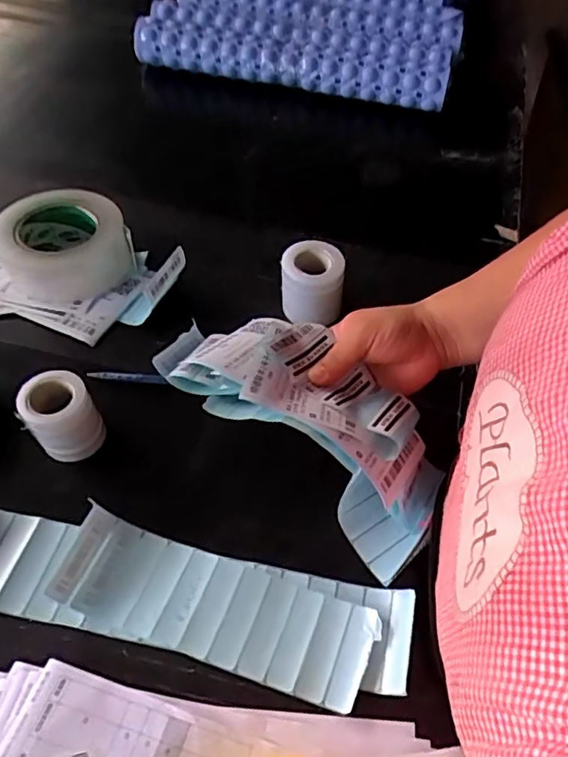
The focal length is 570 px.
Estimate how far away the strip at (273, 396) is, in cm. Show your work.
Edges: (192, 324), (423, 545)
Physical size ≈ 25.6 cm
Size in the image = sqrt((423 - 192)^2 + (545 - 324)^2) = 320 px
Depth = focal length * physical size / size in the image = 570 * 25.6 / 320 = 45.6 cm
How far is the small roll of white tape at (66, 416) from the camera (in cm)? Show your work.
Edges: (38, 374), (82, 461)
Physical size ≈ 8.0 cm
Size in the image = sqrt((82 - 38)^2 + (461 - 374)^2) = 97 px
Depth = focal length * physical size / size in the image = 570 * 8.0 / 97 = 47.0 cm
